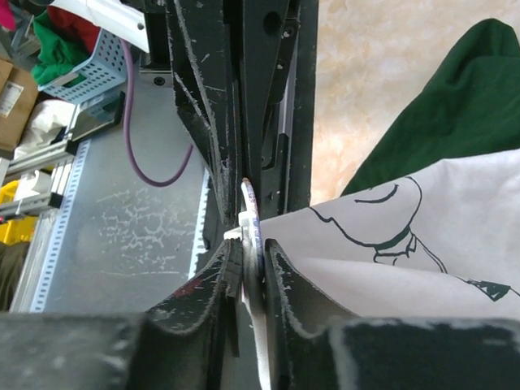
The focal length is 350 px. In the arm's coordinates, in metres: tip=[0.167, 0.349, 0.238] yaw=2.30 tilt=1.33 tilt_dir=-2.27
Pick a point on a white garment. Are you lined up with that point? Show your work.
White garment: at (485, 227)
Going straight down, the gripper lands at: (377, 303)
Gap right in the picture ≈ 0.097 m
Gap up in the picture ≈ 0.047 m
Picture right, in the arm's axes = (cos(yaw), sin(yaw)) = (cos(2.30), sin(2.30)) = (-0.666, 0.746)
Picture up, in the arm's axes = (-sin(yaw), cos(yaw)) = (-0.746, -0.666)
Move = gap right × picture right + gap up × picture up = 0.097 × (-0.666, 0.746) + 0.047 × (-0.746, -0.666) = (-0.100, 0.041) m
Goal = tip + move = (0.167, 0.349) + (-0.100, 0.041) = (0.067, 0.390) m
Length of the move = √((-0.100)² + 0.041²) = 0.108 m
Lined up (within 0.02 m)? 0.108 ≥ 0.02, so no
